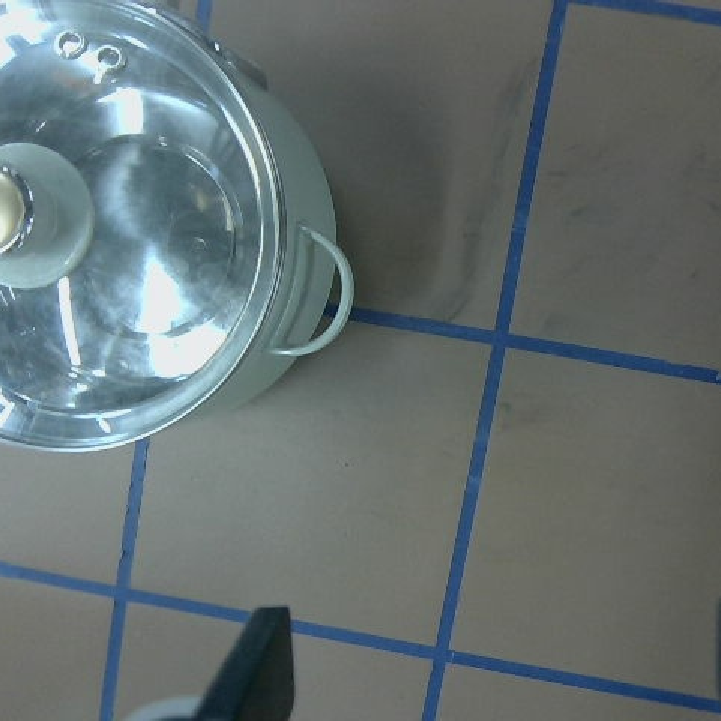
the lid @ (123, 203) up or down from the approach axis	Up
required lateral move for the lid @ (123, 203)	Left
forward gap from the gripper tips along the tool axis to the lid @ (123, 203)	23 cm
